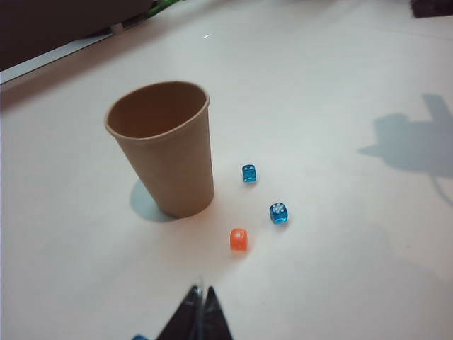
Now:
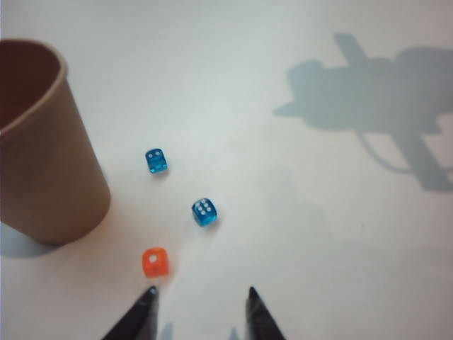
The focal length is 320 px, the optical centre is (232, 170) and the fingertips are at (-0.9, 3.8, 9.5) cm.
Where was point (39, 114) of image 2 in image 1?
[184, 129]
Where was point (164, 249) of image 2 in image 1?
[246, 231]
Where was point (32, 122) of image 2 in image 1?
[178, 134]
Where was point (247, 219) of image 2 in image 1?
[311, 224]
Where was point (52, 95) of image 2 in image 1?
[196, 117]
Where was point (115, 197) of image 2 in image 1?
[217, 194]
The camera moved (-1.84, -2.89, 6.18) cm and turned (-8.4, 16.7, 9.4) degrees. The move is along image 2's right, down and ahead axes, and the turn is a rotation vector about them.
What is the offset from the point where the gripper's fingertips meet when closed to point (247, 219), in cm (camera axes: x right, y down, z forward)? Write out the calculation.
In image 1: (311, 224)
Lens distortion: small
Corrected for the turn = (311, 224) rotated by (8.4, -16.7, -9.4) degrees = (220, 170)
Disparity in y = 170 − 219 = -49 px
Pixels from centre = 170 − 170 = 0 px
Depth = (focal length × move down − pixels from centre × move ahead) ÷ disparity = (320 × (-2.89) − 0 × 6.18) ÷ (-49) = (-924.8 − 0) ÷ (-49) = -924.8 ÷ (-49) = 18.9 cm
Right of the camera = (x − centre x) × depth ÷ focal length = (247 − 232) × 18.9 ÷ 320 = 0.9 cm
Down from the camera = (y − centre y) × depth ÷ focal length = (219 − 170) × 18.9 ÷ 320 = 2.9 cm
Offset = (right, down, depth) − fingertips = (0.9, 2.9, 18.9) − (-0.9, 3.8, 9.5) = (1.8, -0.9, 9.4) cm
If I closed now, would that point be between the fingertips? no
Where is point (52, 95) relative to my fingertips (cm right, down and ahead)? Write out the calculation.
In image 1: (196, 117)
Lens distortion: small
Corrected for the turn = (196, 117) rotated by (8.4, -16.7, -9.4) degrees = (79, 76)
Disparity in x = 79 − 52 = 27 px
Pixels from centre = 79 − 232 = -153 px
Depth = (focal length × move right − pixels from centre × move ahead) ÷ disparity = (320 × (-1.84) − (-153) × 6.18) ÷ 27 = (-588.8 − (-945.54)) ÷ 27 = 356.74 ÷ 27 = 13.2 cm
Right of the camera = (x − centre x) × depth ÷ focal length = (52 − 232) × 13.2 ÷ 320 = -7.4 cm
Down from the camera = (y − centre y) × depth ÷ focal length = (95 − 170) × 13.2 ÷ 320 = -3.1 cm
Offset = (right, down, depth) − fingertips = (-7.4, -3.1, 13.2) − (-0.9, 3.8, 9.5) = (-6.5, -6.9, 3.7) cm
If I closed now, would that point be between the fingertips? no
